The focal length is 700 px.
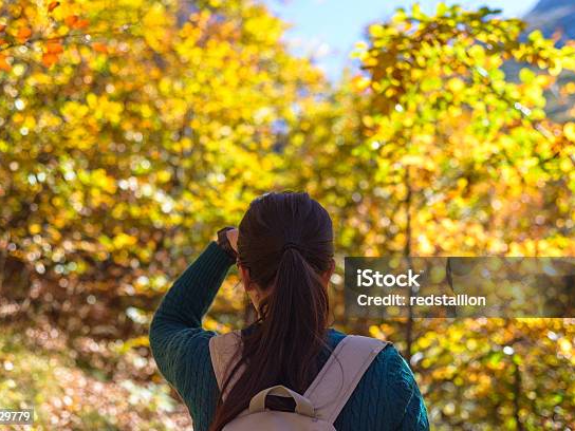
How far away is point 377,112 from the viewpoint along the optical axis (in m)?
3.48

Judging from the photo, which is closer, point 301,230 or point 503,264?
point 301,230

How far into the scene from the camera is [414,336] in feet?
15.0

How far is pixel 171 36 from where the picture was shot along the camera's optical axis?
737cm

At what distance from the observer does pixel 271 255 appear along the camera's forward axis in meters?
1.19

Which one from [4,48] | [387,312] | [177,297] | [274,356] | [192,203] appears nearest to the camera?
[274,356]

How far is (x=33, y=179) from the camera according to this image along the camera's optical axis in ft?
14.9

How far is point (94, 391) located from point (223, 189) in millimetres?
1899

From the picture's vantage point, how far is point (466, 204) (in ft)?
14.9

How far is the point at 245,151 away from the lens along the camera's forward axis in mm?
6855

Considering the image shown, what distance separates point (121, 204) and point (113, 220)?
2.11 ft

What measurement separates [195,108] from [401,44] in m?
3.73

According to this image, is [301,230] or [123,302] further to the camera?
[123,302]

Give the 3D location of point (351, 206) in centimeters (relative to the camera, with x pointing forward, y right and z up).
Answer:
(620, 57, 8)

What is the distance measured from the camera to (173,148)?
6.29 meters

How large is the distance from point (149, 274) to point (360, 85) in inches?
155

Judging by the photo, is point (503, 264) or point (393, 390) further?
point (503, 264)

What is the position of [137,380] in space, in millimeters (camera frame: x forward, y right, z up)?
(6025, -1287, -1424)

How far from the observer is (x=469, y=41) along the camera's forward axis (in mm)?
3038

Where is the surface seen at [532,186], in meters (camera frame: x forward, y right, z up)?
(4.03, 1.41, 0.17)

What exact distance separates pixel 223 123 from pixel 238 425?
5630mm

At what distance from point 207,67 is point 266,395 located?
558 centimetres

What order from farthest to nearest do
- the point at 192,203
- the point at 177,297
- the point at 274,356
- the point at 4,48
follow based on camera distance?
the point at 192,203
the point at 4,48
the point at 177,297
the point at 274,356
